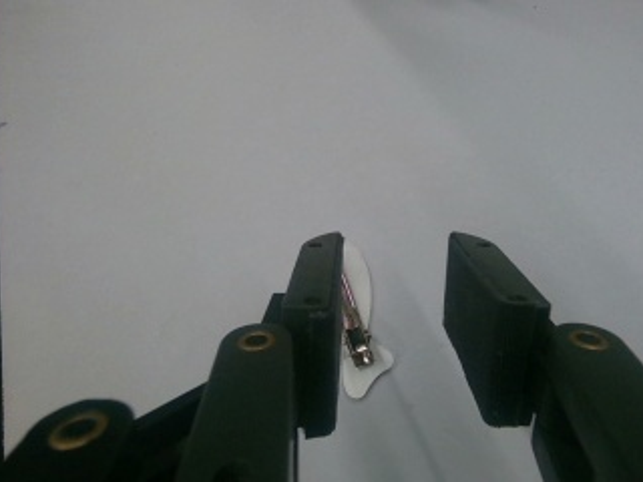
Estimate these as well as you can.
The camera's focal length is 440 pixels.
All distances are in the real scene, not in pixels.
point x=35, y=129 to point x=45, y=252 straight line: 7.8 centimeters
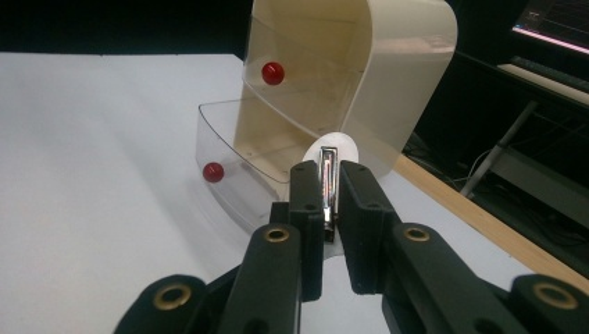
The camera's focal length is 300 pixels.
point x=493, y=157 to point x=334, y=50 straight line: 148.0 centimeters
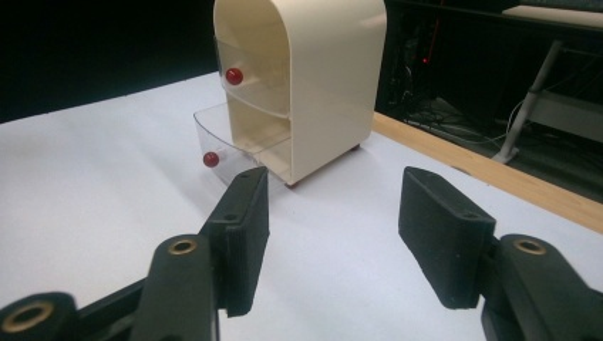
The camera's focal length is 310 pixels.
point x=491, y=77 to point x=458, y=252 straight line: 190.5 centimeters
